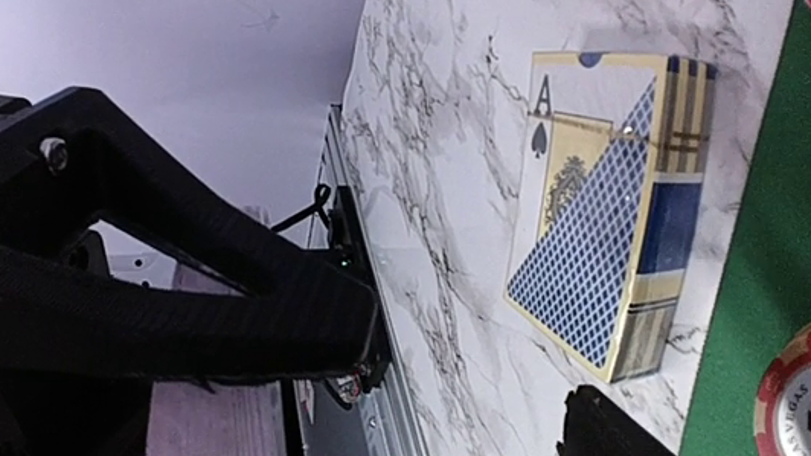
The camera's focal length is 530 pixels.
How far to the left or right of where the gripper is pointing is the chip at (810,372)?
right 0.088 meters
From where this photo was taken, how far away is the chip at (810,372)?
0.075 meters
